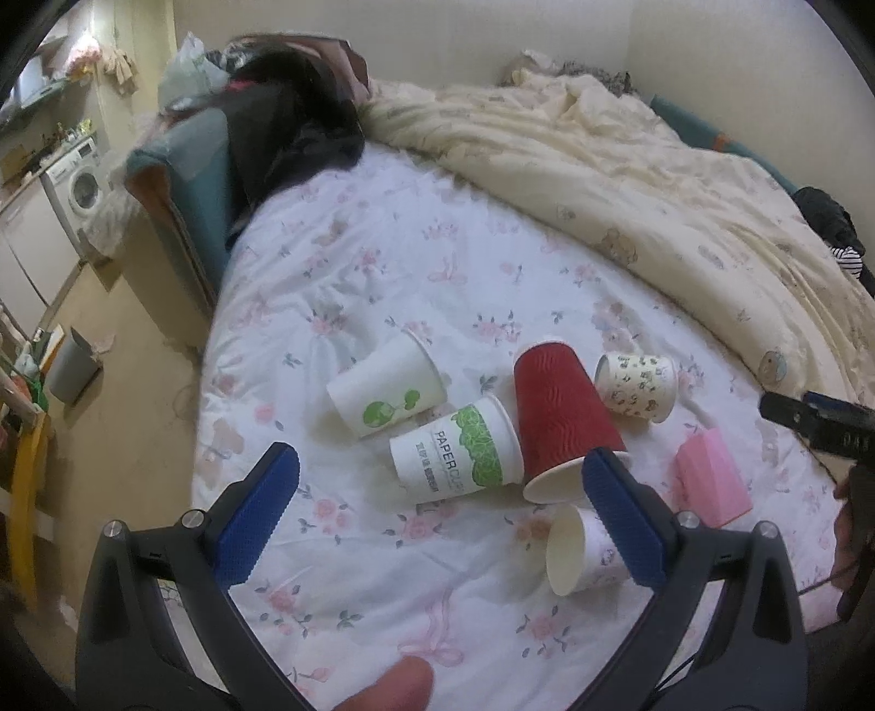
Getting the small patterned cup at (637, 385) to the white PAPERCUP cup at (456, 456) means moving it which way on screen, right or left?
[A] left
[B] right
A
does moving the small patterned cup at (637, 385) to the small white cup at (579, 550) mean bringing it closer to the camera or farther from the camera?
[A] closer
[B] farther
A
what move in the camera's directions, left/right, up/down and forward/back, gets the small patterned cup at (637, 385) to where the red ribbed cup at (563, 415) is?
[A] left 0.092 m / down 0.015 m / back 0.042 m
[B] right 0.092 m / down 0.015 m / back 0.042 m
A
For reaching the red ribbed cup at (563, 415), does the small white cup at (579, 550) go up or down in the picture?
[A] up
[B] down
A
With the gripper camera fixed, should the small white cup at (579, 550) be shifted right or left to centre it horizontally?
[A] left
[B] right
A
